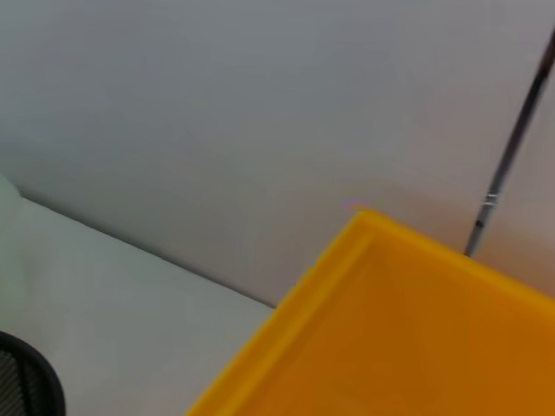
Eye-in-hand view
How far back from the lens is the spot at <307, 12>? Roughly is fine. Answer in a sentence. The distance from the camera to the spot at <307, 12> is 40 cm.
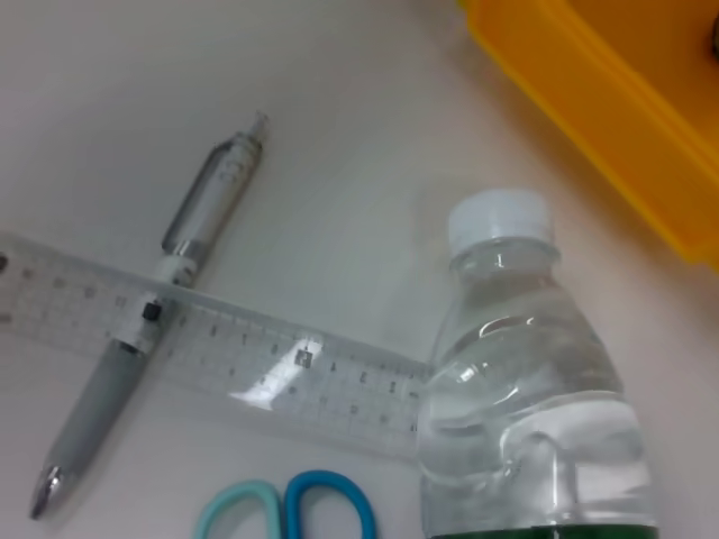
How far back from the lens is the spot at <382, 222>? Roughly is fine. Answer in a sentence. The distance from the camera to the spot at <382, 222> is 24 cm.
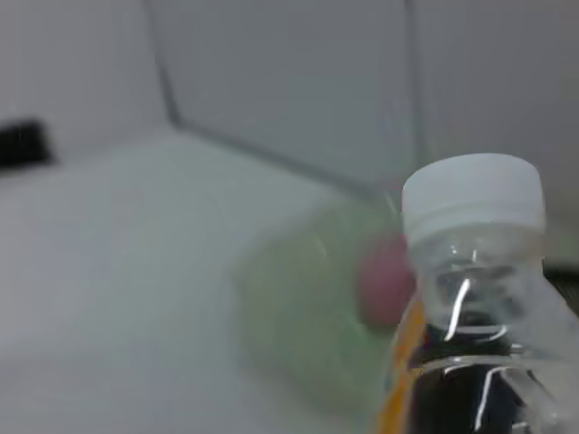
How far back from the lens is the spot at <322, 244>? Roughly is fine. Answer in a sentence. The distance from the camera to the spot at <322, 244> is 60 cm.
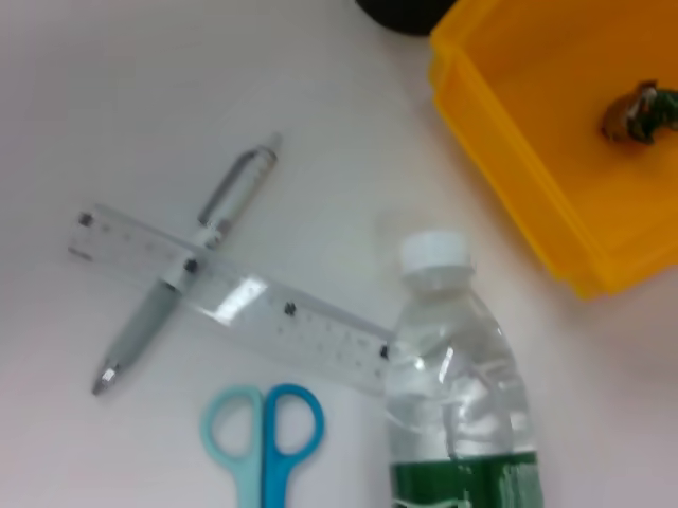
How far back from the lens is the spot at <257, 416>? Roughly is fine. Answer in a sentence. The distance from the camera to the spot at <257, 416> is 28 cm.
